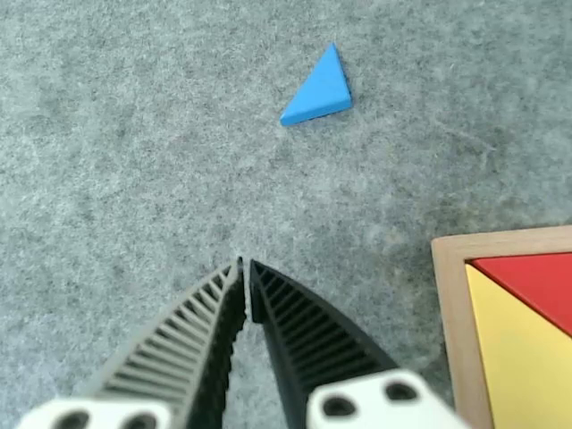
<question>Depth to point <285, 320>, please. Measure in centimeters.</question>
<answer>Around 10 centimeters.</answer>
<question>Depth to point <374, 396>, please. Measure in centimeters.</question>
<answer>Around 7 centimeters.</answer>
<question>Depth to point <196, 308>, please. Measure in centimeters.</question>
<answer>Around 10 centimeters.</answer>
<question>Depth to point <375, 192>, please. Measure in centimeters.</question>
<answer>Around 18 centimeters.</answer>
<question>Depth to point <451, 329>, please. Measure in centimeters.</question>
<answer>Around 15 centimeters.</answer>
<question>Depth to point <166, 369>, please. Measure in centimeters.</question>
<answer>Around 8 centimeters.</answer>
